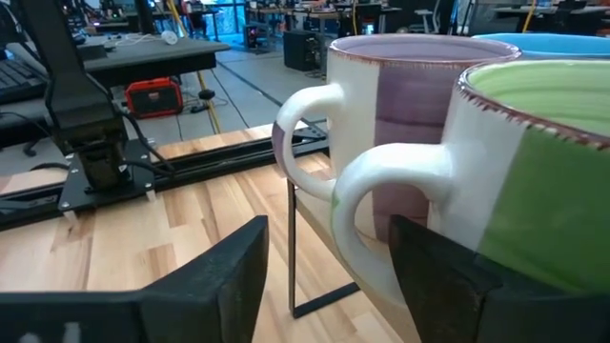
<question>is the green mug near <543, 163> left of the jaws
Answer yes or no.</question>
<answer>No</answer>
